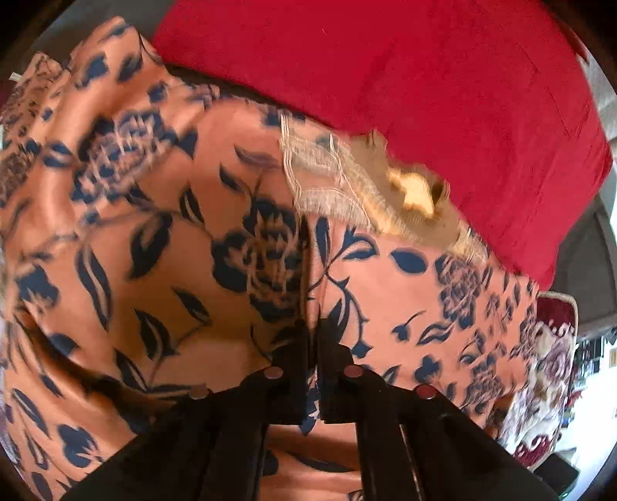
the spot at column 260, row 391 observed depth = 65 millimetres
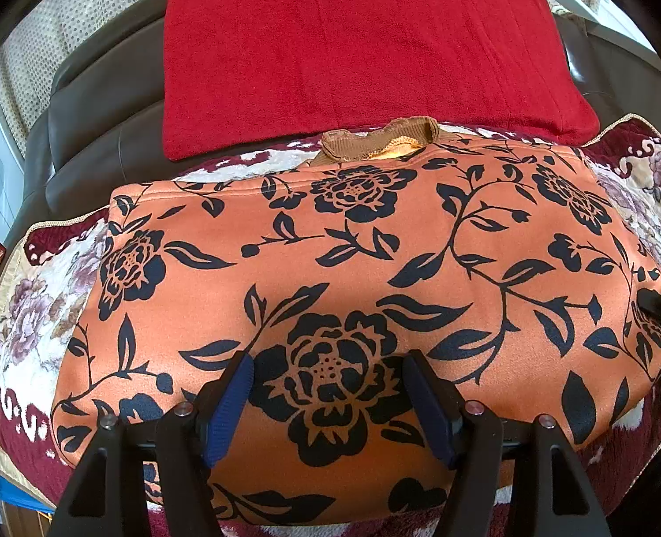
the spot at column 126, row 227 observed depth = 178 millimetres
